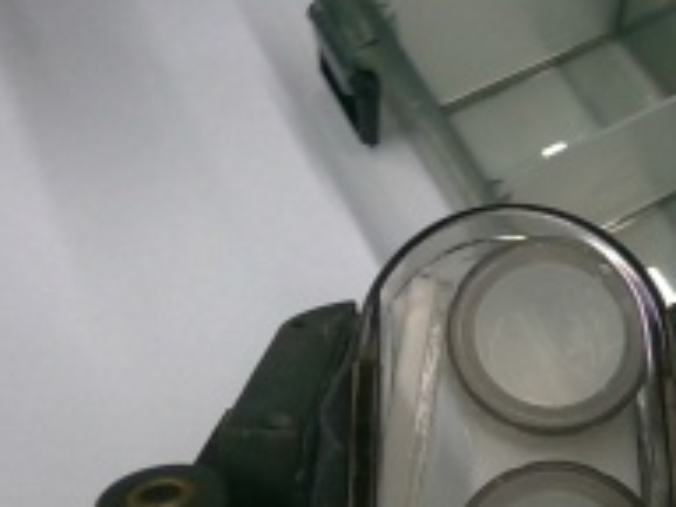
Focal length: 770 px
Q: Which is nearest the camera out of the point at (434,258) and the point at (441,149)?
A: the point at (434,258)
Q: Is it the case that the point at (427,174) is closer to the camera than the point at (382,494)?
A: no
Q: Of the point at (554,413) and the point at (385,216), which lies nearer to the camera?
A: the point at (554,413)
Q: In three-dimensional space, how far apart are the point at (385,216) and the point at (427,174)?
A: 0.6 inches
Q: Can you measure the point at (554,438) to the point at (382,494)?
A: 0.8 inches
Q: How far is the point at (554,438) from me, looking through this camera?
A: 3.1 inches
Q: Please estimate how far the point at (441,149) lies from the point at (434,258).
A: 2.5 inches
